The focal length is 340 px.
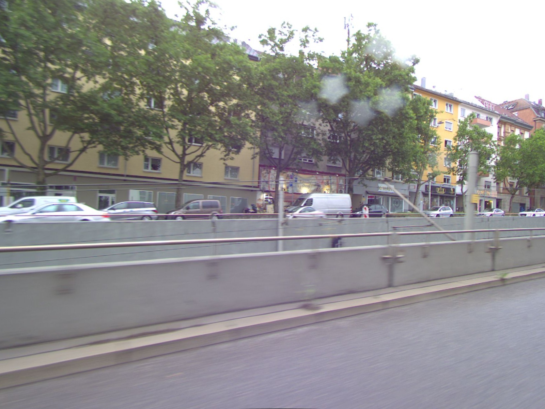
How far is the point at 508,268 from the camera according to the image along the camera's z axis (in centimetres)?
752

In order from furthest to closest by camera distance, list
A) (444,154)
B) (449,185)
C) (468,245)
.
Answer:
(449,185), (444,154), (468,245)

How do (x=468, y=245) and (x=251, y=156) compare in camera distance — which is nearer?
(x=468, y=245)

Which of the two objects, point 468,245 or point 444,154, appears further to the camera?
point 444,154

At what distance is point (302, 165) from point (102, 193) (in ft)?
70.7

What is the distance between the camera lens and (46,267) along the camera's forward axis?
431 inches

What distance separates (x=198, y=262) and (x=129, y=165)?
21637mm

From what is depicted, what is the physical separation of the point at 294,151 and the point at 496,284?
28390mm

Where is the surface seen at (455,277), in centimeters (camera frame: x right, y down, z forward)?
(359, 137, 644)

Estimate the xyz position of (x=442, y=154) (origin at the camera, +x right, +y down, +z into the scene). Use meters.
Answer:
(26.91, -7.57, 52.38)

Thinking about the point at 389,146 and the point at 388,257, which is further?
the point at 389,146

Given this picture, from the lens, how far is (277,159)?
108 feet

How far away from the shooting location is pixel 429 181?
5084 cm

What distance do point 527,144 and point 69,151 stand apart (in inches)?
2335

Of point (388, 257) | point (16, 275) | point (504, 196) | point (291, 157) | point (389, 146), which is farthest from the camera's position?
point (504, 196)

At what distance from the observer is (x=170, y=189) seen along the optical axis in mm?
33303

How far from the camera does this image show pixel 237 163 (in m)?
36.4

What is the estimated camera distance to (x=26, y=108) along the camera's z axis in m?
22.9

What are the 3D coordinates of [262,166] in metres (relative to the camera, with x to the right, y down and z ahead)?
(-1.09, -4.09, 37.84)

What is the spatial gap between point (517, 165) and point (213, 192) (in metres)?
45.2

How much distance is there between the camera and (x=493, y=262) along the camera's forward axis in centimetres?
762

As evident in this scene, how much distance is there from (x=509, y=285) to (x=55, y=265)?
41.2 feet

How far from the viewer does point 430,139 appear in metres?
45.0
